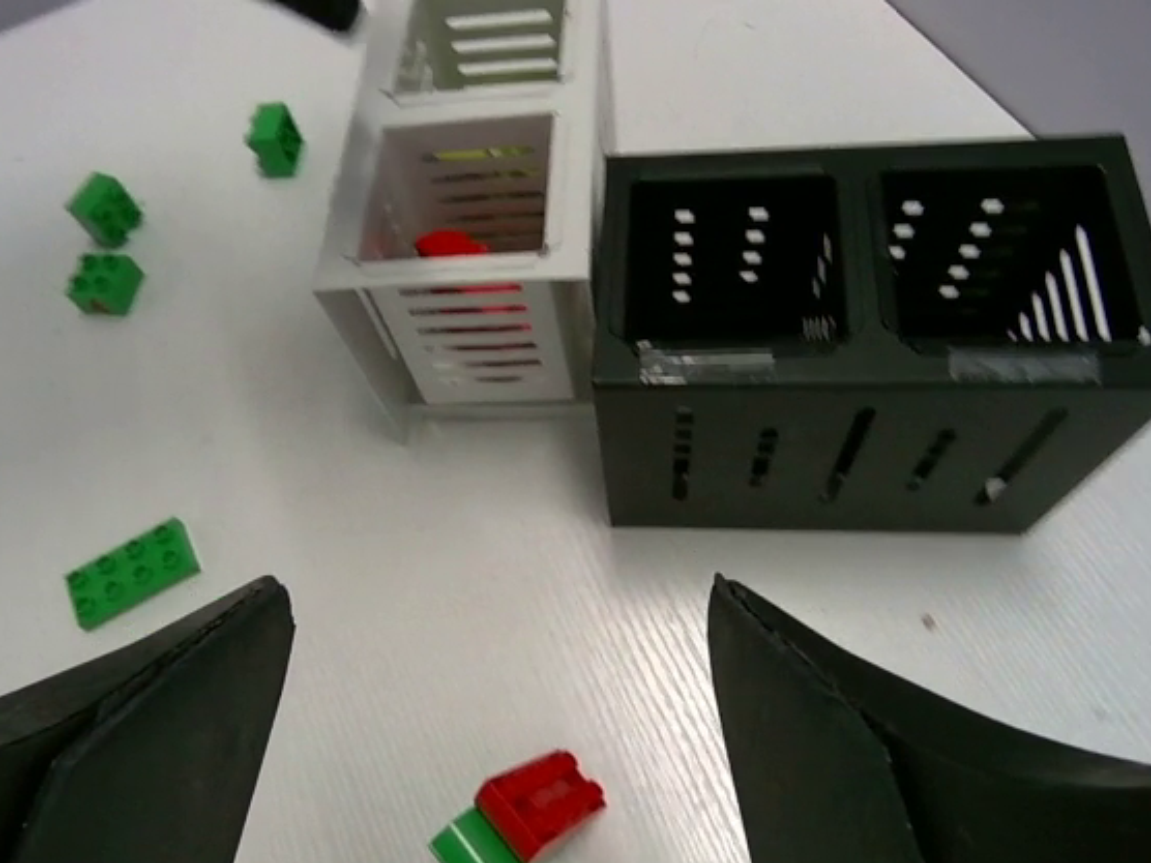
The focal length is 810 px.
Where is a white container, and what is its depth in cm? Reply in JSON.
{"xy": [483, 129], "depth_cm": 34.0}
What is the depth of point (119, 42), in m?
0.611
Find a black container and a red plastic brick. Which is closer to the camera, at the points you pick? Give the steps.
Black container: at (893, 336), depth: about 26.8 cm
Red plastic brick: at (543, 797), depth: about 31.3 cm
Comparison: 26.8 < 31.3
Closer: black container
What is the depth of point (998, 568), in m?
0.362
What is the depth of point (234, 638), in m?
0.124
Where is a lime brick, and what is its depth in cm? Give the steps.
Pixel: (156, 559)
Opposite edges: (73, 604), (190, 542)
Apparent size = sqrt((190 - 73)^2 + (604 - 542)^2) = 132 px
Actual size: about 6.5 cm
Depth = focal length * actual size / apparent size = 810 * 6.5 / 132 = 39.9 cm
